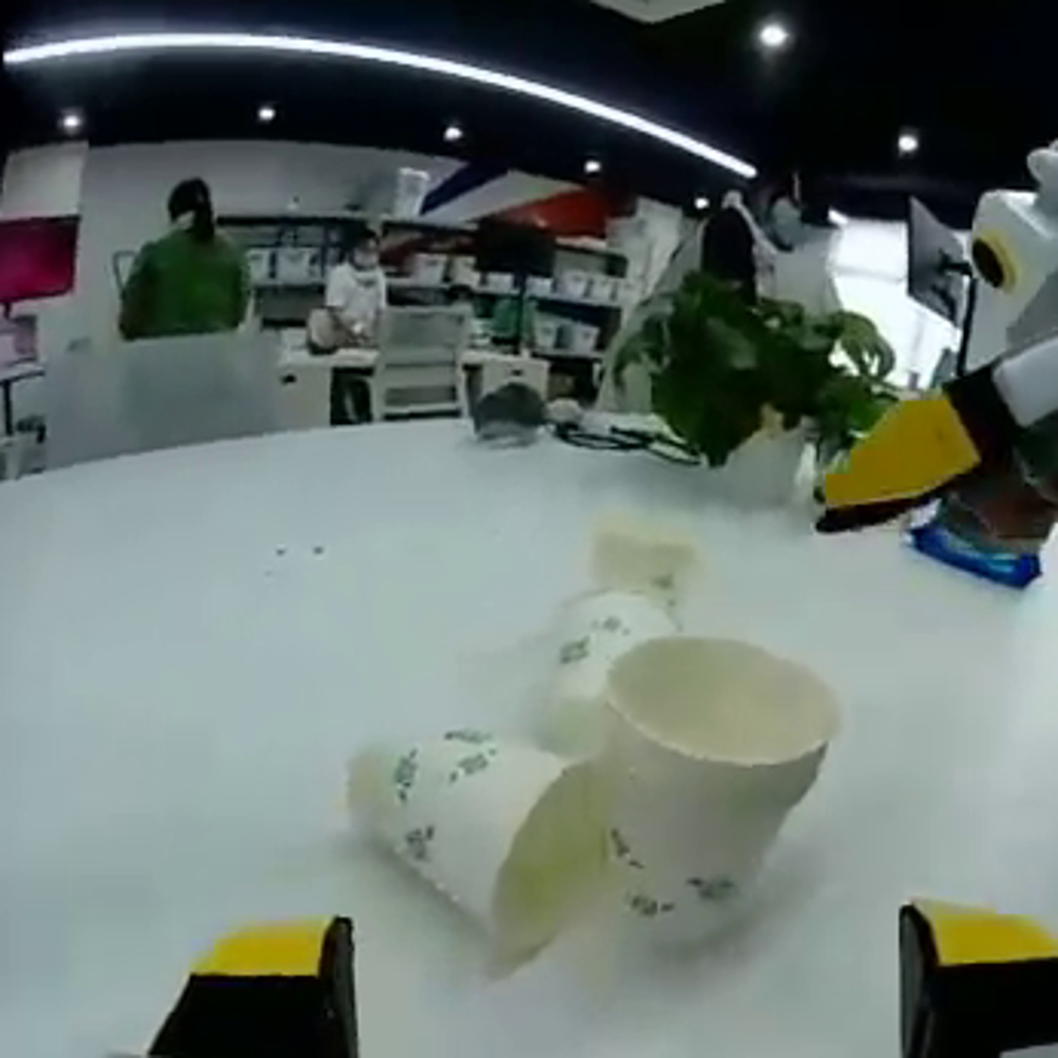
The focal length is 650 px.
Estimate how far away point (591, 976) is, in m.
0.207
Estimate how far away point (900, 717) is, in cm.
39.3
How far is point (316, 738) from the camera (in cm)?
30.2
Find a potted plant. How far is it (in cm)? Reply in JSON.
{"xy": [759, 377], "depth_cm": 74.3}
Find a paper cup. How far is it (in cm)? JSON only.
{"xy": [717, 726], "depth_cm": 22.1}
